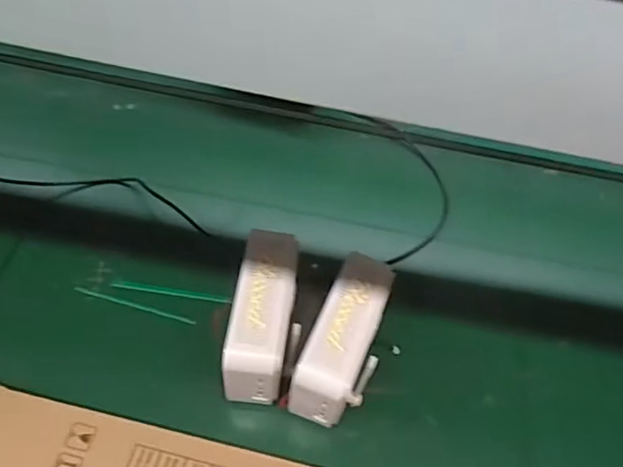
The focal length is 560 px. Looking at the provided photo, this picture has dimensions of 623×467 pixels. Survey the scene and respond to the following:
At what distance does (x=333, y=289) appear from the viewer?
1.466ft

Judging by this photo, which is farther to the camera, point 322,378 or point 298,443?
point 298,443

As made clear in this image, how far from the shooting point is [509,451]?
0.49m

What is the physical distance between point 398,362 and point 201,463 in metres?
0.19

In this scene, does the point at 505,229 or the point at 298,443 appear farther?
the point at 505,229

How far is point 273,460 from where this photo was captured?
0.44 meters

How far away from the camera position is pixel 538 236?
628mm

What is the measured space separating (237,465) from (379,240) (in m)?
0.27

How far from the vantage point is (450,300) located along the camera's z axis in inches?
28.00

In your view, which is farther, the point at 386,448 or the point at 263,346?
the point at 386,448

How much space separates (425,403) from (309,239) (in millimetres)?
202

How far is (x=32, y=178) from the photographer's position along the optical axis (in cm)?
62.2

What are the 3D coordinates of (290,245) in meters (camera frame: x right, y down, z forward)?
(-0.016, 0.011, 0.470)

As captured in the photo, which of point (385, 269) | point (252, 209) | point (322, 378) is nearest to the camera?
point (322, 378)

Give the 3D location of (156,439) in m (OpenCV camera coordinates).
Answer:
(-0.119, 0.160, 0.443)

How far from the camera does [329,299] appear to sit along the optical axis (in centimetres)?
44.2

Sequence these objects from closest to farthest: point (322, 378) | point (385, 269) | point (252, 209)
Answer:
point (322, 378) < point (385, 269) < point (252, 209)

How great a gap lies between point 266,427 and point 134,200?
10.54 inches

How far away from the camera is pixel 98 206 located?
58.5 cm

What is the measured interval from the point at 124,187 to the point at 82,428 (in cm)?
25.7

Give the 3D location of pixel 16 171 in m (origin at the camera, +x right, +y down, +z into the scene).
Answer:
(-0.307, -0.064, 0.610)

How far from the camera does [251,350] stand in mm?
421

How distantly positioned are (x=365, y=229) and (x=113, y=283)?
0.26 metres
